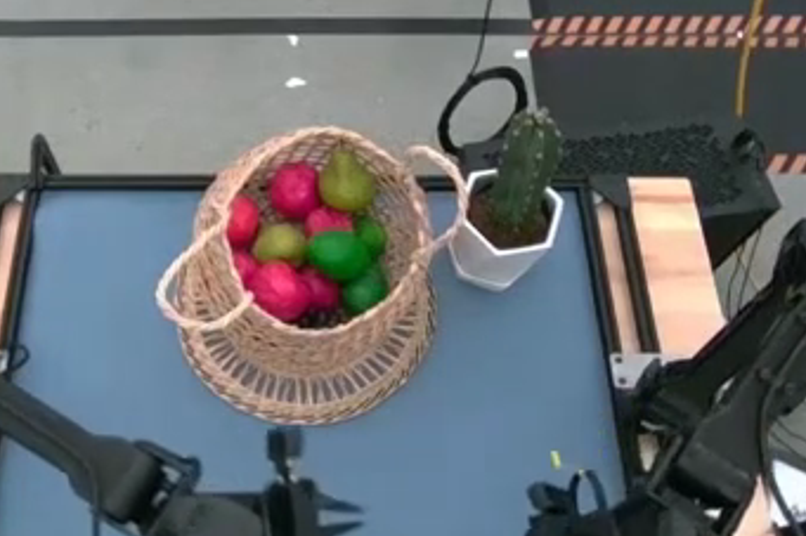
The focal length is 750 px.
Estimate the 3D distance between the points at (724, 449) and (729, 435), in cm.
1.3
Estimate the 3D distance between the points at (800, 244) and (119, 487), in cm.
66.2
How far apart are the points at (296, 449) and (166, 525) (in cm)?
14.4
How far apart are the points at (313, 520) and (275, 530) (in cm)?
3.5
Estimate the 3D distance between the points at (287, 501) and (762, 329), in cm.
53.6
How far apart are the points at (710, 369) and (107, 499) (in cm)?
67.0
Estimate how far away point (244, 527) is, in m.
0.615
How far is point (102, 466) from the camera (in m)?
0.657
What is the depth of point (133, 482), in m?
0.659
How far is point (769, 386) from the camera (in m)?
0.655
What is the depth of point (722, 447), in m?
0.649
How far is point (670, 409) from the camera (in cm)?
89.4
